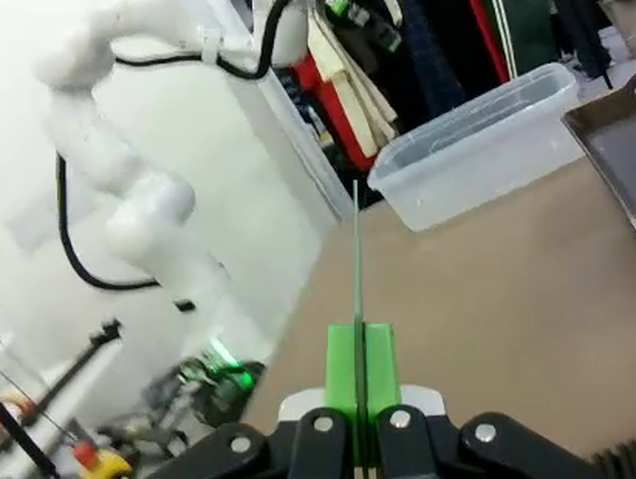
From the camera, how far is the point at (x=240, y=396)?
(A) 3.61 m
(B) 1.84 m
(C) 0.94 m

(C) 0.94 m

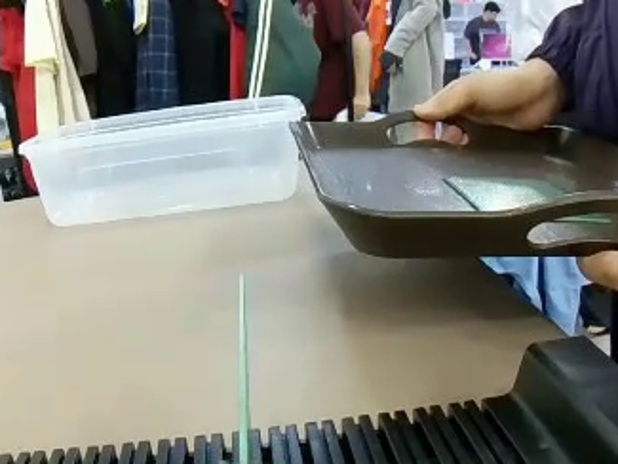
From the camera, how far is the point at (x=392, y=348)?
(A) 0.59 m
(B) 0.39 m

(B) 0.39 m

